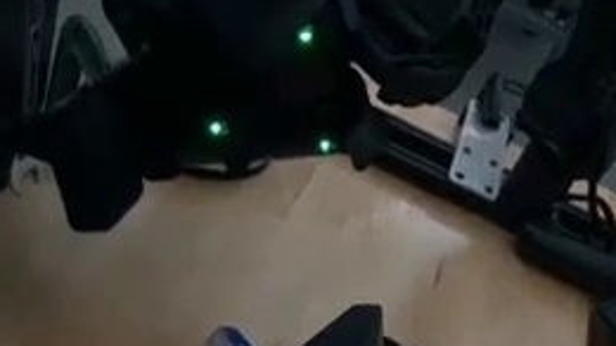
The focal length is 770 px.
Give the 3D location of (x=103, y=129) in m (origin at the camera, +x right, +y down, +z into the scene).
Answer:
(-0.100, -0.021, 0.400)

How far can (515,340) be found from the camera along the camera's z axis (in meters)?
0.590

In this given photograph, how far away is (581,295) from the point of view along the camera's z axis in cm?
67.4

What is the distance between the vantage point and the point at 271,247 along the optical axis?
0.585m

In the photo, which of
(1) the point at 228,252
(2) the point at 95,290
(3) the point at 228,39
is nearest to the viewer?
(3) the point at 228,39

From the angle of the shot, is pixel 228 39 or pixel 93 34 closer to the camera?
pixel 228 39

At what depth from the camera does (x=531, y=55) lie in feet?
10.766

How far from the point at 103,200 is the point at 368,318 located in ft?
1.069

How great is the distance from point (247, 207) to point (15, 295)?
19.2 cm

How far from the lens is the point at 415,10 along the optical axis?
0.441m

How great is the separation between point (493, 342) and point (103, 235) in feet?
0.975

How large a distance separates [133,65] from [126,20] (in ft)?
0.078

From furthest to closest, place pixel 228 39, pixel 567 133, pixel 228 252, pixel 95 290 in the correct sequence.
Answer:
pixel 567 133
pixel 228 252
pixel 95 290
pixel 228 39

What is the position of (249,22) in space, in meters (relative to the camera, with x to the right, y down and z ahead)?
(-0.026, -0.071, 0.374)

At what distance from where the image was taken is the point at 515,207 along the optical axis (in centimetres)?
69.9

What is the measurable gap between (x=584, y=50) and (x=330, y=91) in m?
0.288

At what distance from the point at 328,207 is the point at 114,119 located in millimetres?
271

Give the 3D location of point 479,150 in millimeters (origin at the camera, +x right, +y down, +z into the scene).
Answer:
(176, -23, 767)

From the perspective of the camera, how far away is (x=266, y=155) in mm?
449

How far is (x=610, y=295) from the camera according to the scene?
0.664m

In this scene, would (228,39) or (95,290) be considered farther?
(95,290)

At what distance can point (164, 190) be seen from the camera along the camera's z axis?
1.954 ft

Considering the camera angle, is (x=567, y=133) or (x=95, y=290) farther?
(x=567, y=133)
